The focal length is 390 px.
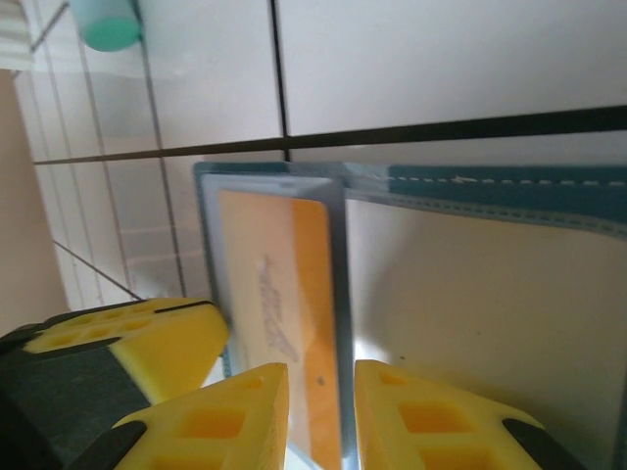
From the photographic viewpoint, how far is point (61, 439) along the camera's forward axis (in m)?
0.119

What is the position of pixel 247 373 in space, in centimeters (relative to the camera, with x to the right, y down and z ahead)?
(-1.4, 2.9, 8.2)

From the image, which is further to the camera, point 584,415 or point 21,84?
point 21,84

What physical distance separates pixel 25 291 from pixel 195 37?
0.573 metres

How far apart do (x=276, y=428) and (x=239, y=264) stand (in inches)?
2.92

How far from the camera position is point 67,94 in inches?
11.75

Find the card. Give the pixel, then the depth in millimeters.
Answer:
[265, 264], 127 millimeters

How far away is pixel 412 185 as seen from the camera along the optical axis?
0.091m

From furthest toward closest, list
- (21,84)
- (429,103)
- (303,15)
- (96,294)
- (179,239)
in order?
(21,84)
(96,294)
(179,239)
(303,15)
(429,103)

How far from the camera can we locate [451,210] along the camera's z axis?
0.280 ft

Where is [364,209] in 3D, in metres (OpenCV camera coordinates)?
(0.014, -0.008, 0.103)

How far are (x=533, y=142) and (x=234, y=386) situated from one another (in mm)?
74

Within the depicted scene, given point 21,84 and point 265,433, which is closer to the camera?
point 265,433

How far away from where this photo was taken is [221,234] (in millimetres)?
144

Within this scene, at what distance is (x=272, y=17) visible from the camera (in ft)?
0.373

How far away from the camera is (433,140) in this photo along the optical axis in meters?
0.086

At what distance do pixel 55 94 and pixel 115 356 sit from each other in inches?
12.07

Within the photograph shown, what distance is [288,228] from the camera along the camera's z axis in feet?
0.373
